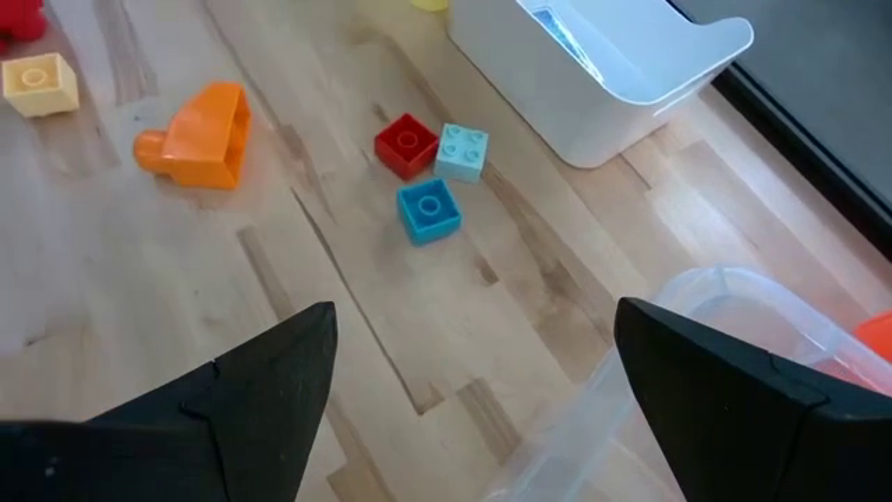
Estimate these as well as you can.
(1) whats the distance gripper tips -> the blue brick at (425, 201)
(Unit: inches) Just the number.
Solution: 7.3
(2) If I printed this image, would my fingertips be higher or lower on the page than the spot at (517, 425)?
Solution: higher
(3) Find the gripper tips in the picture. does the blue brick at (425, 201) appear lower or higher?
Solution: higher
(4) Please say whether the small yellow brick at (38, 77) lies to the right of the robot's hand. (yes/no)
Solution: no
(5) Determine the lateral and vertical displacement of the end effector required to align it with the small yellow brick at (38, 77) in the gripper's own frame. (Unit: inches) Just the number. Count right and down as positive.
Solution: (-10.8, -2.2)
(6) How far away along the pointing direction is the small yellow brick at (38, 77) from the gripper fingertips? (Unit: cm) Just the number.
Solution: 21.5
